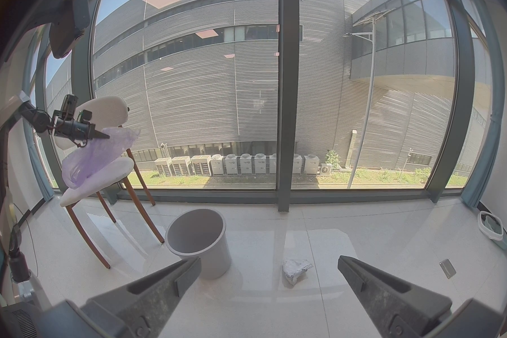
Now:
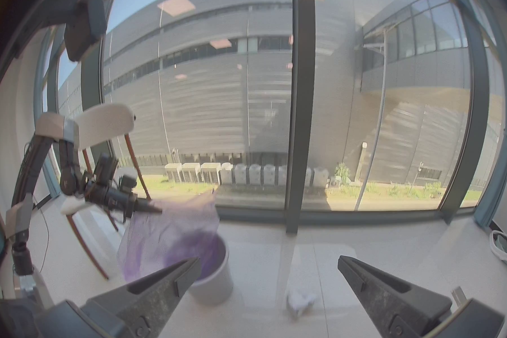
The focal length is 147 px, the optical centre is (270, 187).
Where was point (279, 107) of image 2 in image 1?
[268, 96]
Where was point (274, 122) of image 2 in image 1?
[263, 111]
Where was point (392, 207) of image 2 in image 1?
[378, 186]
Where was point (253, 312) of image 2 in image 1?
[250, 284]
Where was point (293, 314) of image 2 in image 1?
[288, 281]
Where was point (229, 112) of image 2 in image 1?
[219, 99]
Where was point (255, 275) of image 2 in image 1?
[250, 250]
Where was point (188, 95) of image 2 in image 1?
[179, 85]
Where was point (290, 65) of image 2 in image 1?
[277, 54]
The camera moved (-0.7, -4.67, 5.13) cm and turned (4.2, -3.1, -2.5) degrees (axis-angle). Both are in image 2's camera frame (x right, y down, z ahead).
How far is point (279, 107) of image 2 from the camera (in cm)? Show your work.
Same point in image 1: (268, 96)
Lens distortion: too large to triangulate
Depth by eye ~ 67.1 cm
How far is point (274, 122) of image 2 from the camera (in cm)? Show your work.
Same point in image 1: (263, 111)
Lens distortion: too large to triangulate
Depth by eye ~ 70.9 cm
